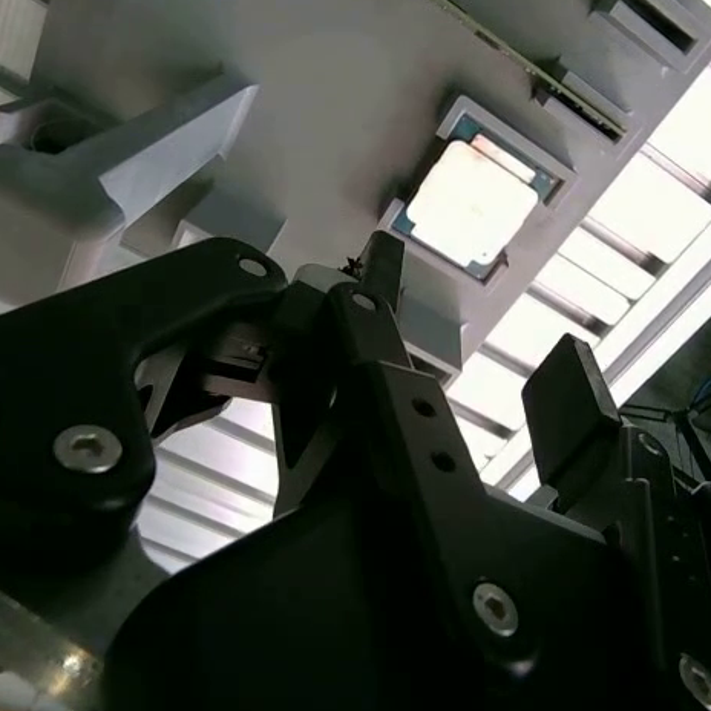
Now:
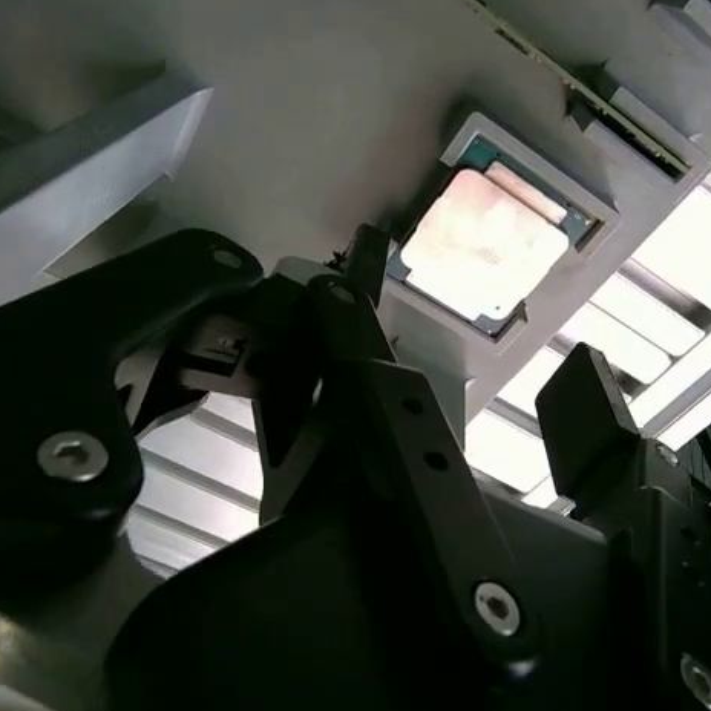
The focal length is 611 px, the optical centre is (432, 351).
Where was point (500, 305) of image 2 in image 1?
[486, 252]
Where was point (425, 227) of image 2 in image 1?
[425, 187]
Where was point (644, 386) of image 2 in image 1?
[609, 328]
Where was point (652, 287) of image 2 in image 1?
[608, 241]
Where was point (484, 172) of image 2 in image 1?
[470, 143]
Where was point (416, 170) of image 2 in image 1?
[416, 145]
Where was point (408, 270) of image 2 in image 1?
[412, 225]
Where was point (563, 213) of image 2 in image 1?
[532, 174]
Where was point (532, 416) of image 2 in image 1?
[517, 358]
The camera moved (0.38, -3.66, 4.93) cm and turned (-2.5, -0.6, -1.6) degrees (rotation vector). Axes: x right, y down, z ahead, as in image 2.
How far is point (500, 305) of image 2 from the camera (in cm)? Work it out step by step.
In image 1: (486, 252)
Lens distortion: small
Corrected for the turn = (486, 252) rotated by (2.5, 0.6, 1.6) degrees = (496, 226)
Disparity in y = 226 - 305 = -79 px
Pixels from centre = 226 - 351 = -125 px
Depth = (focal length · move down - pixels from centre · move ahead) / disparity = (611 · (-3.66) - (-125) · 4.93) / (-79) = (-2236.26 - (-616.25)) / (-79) = -1620.01 / (-79) = 20.5 cm
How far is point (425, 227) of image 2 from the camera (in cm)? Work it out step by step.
In image 1: (425, 187)
Lens distortion: small
Corrected for the turn = (425, 187) rotated by (2.5, 0.6, 1.6) degrees = (436, 158)
Disparity in y = 158 - 227 = -69 px
Pixels from centre = 158 - 351 = -193 px
Depth = (focal length · move down - pixels from centre · move ahead) / disparity = (611 · (-3.66) - (-193) · 4.93) / (-69) = (-2236.26 - (-951.49)) / (-69) = -1284.77 / (-69) = 18.6 cm
